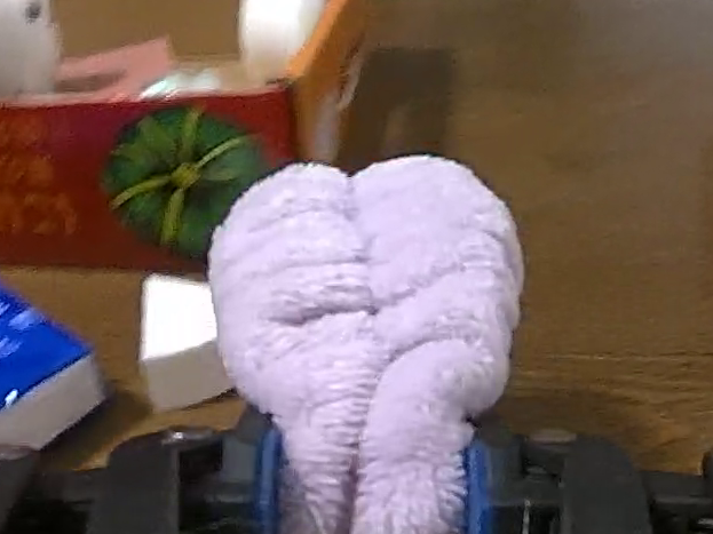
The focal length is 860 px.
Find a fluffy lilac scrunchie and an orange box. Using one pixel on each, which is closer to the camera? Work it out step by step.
Fluffy lilac scrunchie: pixel (364, 297), depth ≈ 12.9 cm
Orange box: pixel (96, 183), depth ≈ 28.7 cm
Compare the depths: 12.9 < 28.7
Answer: fluffy lilac scrunchie
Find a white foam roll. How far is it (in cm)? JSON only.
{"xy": [282, 2], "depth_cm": 43.1}
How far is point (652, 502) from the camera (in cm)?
8.9
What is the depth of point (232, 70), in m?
0.488
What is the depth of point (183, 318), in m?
0.245
